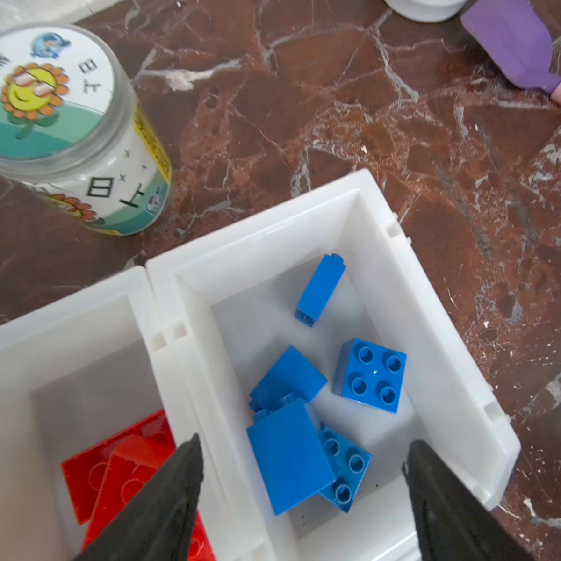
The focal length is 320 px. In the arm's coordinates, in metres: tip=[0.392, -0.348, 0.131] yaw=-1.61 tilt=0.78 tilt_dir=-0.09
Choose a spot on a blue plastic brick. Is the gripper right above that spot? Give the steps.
Blue plastic brick: at (370, 365)
Where the gripper would land: (297, 430)
Gap right in the image ≈ 0.041 m
Gap up in the image ≈ 0.030 m
Image right, in the arm's axes = (cos(yaw), sin(yaw)) = (cos(-1.61), sin(-1.61)) = (-0.039, -0.999)
Image up, in the arm's axes = (-sin(yaw), cos(yaw)) = (0.999, -0.039)
Move = gap right × image right + gap up × image up = 0.041 × (-0.039, -0.999) + 0.030 × (0.999, -0.039) = (0.028, -0.042) m
Goal = tip + move = (0.392, -0.348) + (0.028, -0.042) = (0.420, -0.390) m
Length of the move = √(0.028² + (-0.042)²) = 0.050 m
Lined up (within 0.02 m)? 0.050 ≥ 0.02, so no
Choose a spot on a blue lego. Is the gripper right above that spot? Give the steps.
Blue lego: at (351, 460)
Where the gripper would land: (297, 430)
Gap right in the image ≈ 0.032 m
Gap up in the image ≈ -0.019 m
Image right, in the arm's axes = (cos(yaw), sin(yaw)) = (cos(-1.61), sin(-1.61)) = (-0.039, -0.999)
Image up, in the arm's axes = (-sin(yaw), cos(yaw)) = (0.999, -0.039)
Move = gap right × image right + gap up × image up = 0.032 × (-0.039, -0.999) + (-0.019) × (0.999, -0.039) = (-0.020, -0.031) m
Goal = tip + move = (0.392, -0.348) + (-0.020, -0.031) = (0.372, -0.379) m
Length of the move = √((-0.020)² + (-0.031)²) = 0.037 m
Lined up (within 0.02 m)? 0.037 ≥ 0.02, so no
